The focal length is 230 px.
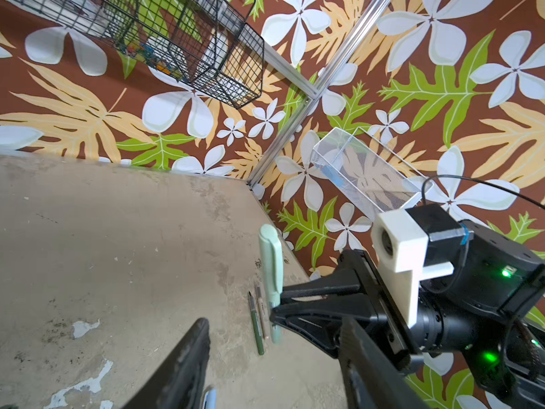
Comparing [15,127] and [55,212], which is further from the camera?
[15,127]

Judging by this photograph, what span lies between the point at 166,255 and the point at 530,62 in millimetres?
839

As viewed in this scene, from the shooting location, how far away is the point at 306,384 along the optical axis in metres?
0.468

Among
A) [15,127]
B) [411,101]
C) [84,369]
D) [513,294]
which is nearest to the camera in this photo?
[513,294]

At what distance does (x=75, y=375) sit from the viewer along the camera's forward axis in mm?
283

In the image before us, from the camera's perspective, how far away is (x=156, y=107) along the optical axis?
532 millimetres

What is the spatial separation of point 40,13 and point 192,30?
223 millimetres

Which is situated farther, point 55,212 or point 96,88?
point 96,88

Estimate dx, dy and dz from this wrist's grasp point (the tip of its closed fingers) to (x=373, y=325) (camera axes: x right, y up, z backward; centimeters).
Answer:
(7.8, -3.8, -8.3)

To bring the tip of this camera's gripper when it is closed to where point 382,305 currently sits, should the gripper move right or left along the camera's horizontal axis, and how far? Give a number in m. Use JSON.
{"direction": "right", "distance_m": 0.089}

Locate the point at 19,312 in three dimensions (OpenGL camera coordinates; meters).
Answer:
(-0.314, -0.125, -0.290)

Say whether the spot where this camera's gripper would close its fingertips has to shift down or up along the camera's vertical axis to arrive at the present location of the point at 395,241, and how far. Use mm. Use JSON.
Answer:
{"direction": "up", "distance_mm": 28}

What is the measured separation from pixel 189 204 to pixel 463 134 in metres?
0.692

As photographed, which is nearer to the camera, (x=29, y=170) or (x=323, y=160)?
(x=29, y=170)

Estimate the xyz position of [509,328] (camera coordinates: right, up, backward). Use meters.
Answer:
(0.206, -0.101, -0.198)

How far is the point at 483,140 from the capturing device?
1.680 ft

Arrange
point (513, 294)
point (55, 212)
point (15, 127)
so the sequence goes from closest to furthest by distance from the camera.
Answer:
point (513, 294)
point (55, 212)
point (15, 127)

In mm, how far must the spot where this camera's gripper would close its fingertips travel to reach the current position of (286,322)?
104

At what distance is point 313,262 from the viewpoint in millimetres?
789

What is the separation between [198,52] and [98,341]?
20.02 inches

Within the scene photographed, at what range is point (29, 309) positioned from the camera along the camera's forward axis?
29.6 cm

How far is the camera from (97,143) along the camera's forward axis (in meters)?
0.516

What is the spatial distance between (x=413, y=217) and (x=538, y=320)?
579 millimetres

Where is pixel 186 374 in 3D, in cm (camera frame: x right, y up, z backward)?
(-2.6, -4.9, -7.1)

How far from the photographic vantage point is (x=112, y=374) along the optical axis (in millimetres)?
304

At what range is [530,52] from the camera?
468mm

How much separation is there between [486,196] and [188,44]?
712mm
